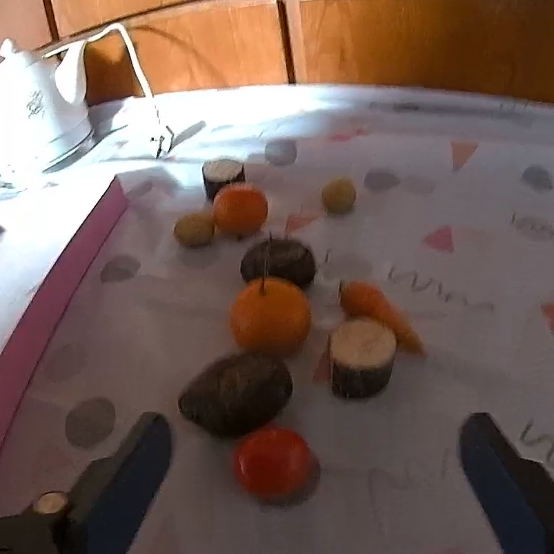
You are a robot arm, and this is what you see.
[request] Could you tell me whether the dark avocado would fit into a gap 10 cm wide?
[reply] Yes
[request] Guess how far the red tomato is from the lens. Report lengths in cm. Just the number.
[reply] 15.3
